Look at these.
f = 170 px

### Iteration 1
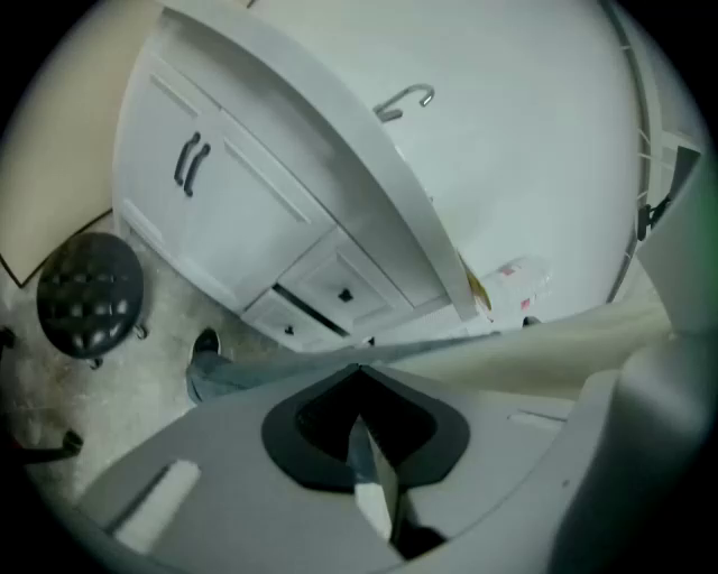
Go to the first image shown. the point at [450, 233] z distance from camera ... 28.6 inches
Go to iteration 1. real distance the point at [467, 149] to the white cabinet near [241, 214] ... 30.9 inches

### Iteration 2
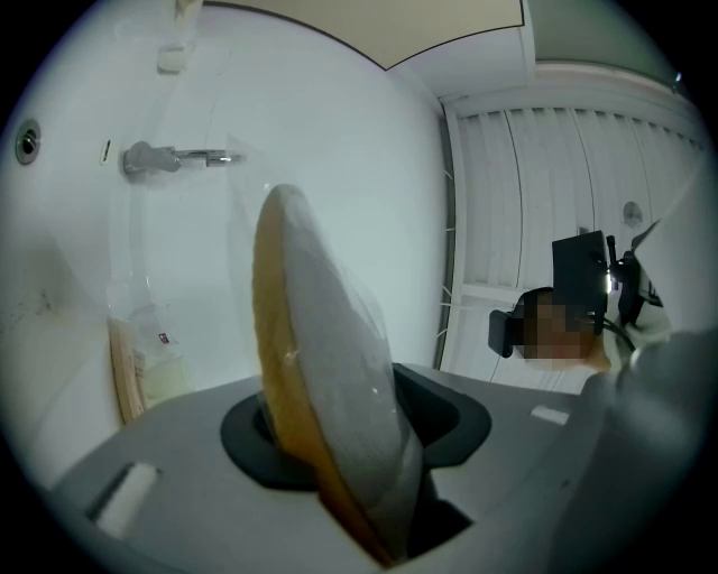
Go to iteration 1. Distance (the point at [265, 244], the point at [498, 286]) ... 40.0 inches
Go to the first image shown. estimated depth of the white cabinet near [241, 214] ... 12.2 inches
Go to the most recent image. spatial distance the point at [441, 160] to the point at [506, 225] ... 33.1 inches
